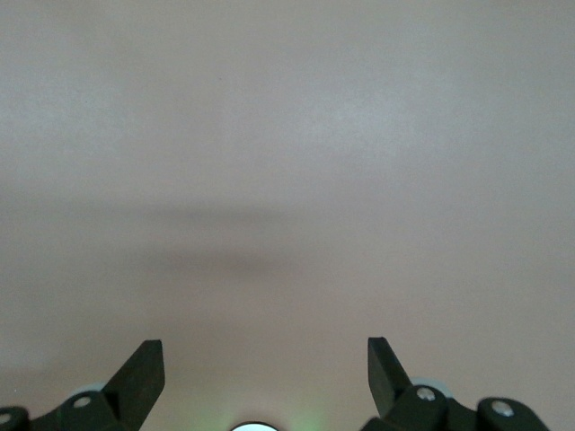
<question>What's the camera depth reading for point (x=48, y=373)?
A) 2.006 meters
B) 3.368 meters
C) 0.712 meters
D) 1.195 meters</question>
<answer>C</answer>
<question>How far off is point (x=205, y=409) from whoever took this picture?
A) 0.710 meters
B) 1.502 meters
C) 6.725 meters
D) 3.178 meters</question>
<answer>A</answer>
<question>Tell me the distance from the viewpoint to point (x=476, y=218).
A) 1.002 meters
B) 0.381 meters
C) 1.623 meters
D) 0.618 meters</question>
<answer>D</answer>
